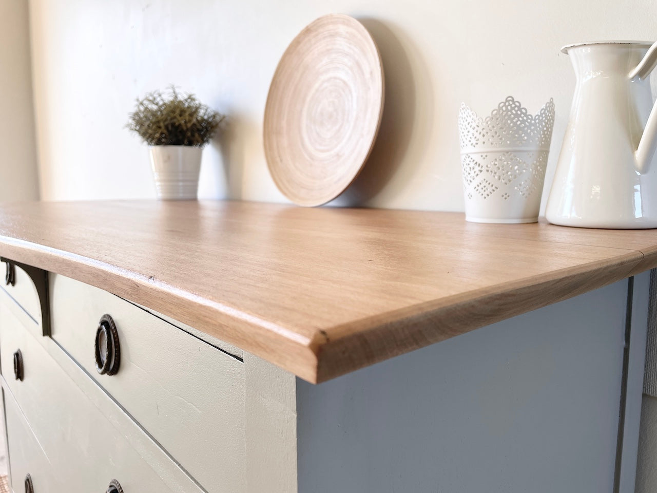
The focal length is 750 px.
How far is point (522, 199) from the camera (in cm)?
80.9
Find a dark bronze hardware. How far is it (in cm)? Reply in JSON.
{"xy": [107, 346], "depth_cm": 73.3}
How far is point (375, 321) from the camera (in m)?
0.444
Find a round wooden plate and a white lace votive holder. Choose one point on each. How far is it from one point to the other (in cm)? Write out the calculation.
Round wooden plate: at (323, 109), depth ~ 120.5 cm
White lace votive holder: at (504, 162), depth ~ 79.3 cm
Gap in the image plane ~ 23.4 cm
Depth gap = 120.5 - 79.3 = 41.2 cm
Distance = sqrt(gap in the image plane**2 + depth gap**2) = sqrt(23.4**2 + 41.2**2) = 47.4 cm
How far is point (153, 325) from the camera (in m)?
0.649
